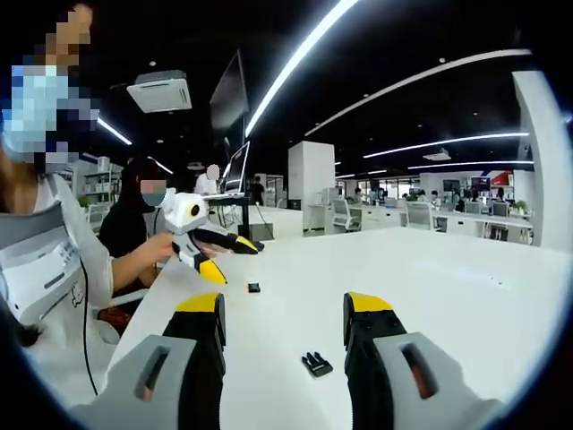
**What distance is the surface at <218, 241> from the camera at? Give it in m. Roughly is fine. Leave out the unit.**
0.37

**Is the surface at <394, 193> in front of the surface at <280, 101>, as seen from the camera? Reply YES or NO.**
NO.

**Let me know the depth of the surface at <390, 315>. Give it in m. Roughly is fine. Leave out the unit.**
0.07

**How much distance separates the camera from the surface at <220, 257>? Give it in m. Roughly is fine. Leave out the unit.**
0.52

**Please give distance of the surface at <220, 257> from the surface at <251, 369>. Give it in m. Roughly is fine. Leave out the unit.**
0.41

